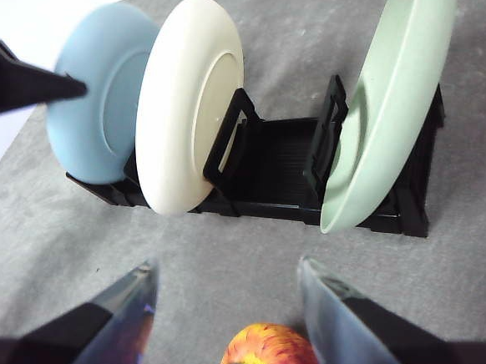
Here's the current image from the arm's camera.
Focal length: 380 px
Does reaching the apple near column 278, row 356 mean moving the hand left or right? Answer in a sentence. The answer is right.
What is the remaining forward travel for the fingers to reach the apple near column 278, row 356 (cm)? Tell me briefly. The apple near column 278, row 356: 7.2 cm.
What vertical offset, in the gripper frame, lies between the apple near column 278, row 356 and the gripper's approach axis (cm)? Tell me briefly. A correction of 11.0 cm down.
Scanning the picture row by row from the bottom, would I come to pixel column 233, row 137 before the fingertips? No.
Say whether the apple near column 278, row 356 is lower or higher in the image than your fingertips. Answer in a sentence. In the image, the apple near column 278, row 356 appears lower than the fingertips.
